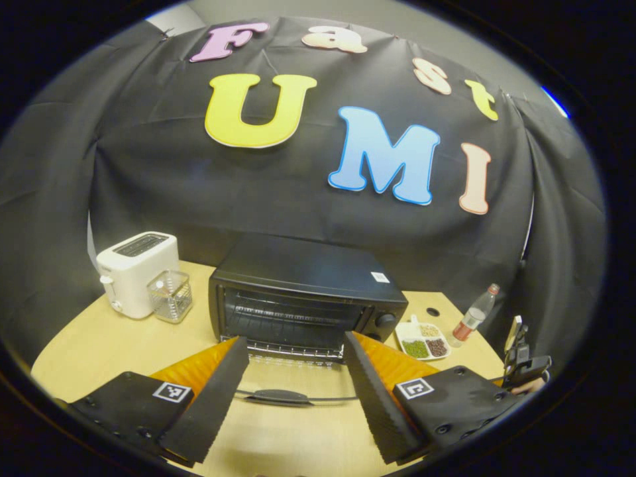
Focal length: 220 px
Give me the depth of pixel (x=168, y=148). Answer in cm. The camera is 50.5 cm from pixel (x=168, y=148).
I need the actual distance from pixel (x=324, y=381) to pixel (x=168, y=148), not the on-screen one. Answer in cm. 84.4 cm
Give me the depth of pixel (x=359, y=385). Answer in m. The camera is 0.091 m from pixel (x=359, y=385).
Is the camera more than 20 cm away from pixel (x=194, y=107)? yes
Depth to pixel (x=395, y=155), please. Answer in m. It's 0.610 m away.
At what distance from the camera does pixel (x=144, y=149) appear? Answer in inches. Roughly 18.9 in.
